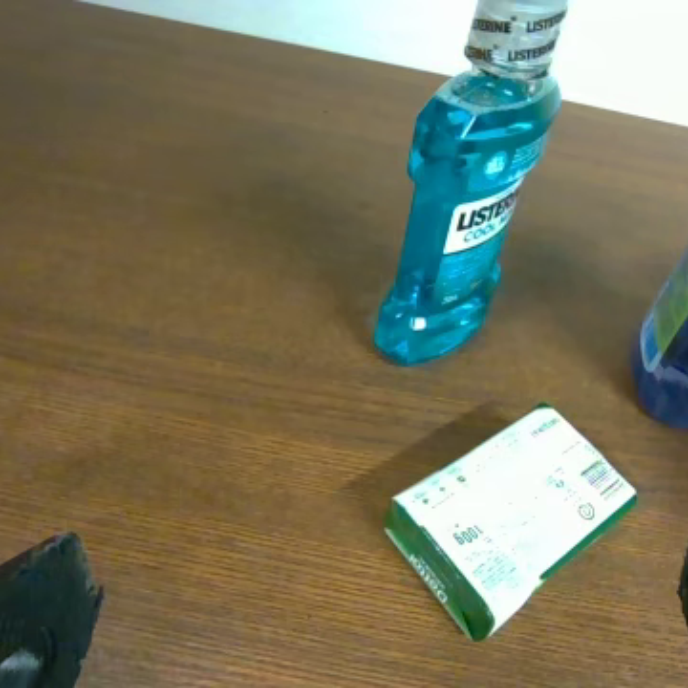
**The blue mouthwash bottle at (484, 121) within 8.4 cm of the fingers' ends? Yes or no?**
no

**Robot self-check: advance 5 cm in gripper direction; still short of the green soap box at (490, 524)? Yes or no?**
yes

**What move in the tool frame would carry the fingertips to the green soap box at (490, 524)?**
You'd move 3.5 cm to the right, 8.6 cm down and 10.4 cm forward.

